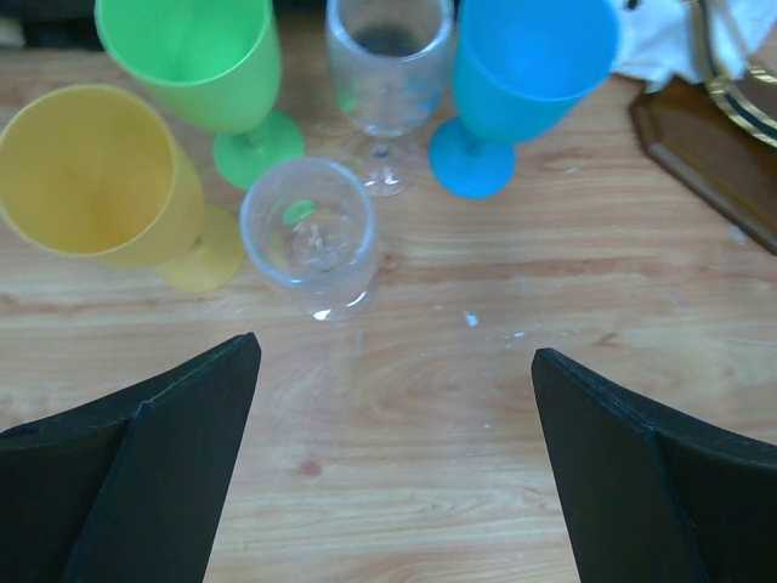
Ignoring left-right and up-down, how far ahead of the fingers along the gripper's pointing direction is the yellow goblet seen at column 101, row 187? (Unit: inches)
5.8in

How much further along its pointing direction must the tool tip go to reach the level of the green cup seen at column 203, row 55? (Unit: inches)
9.1in

How much farther forward along the gripper's axis is the blue cup seen at column 532, row 57 than the fingertips? (Unit: inches)
9.2in

What lateral offset do the fingertips have to make up to be aligned with the white cloth seen at column 657, row 30? (Unit: inches)
8.7in right

I need the approach-axis distance from the fingertips to the white cloth seen at column 657, row 30. (Unit: inches)
14.3in

